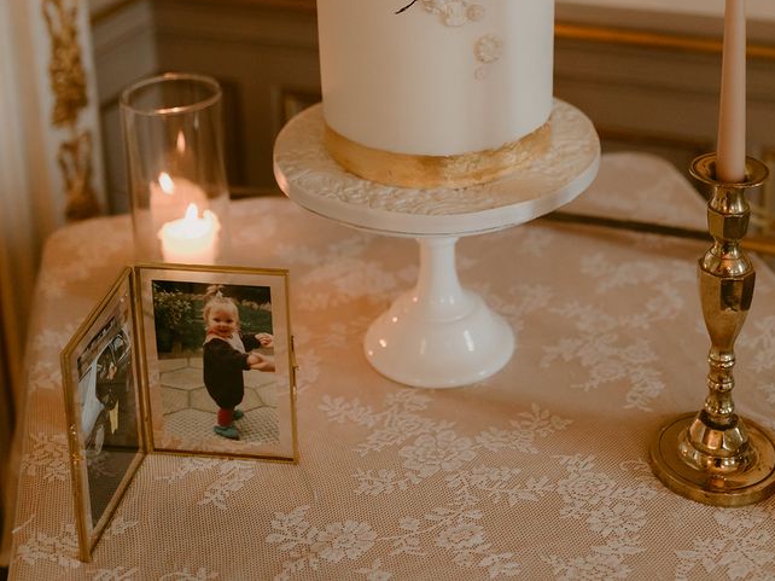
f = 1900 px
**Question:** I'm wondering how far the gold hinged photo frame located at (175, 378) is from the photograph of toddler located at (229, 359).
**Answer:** 5.0 centimeters

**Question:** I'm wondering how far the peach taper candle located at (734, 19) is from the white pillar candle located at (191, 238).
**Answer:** 58.1 centimeters

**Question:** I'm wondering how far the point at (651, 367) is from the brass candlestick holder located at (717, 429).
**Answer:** 15.6 centimeters

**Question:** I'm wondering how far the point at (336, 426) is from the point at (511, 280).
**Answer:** 28.0 centimeters

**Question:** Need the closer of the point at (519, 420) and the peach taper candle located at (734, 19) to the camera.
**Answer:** the peach taper candle located at (734, 19)

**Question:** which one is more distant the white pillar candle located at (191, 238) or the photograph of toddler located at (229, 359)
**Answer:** the white pillar candle

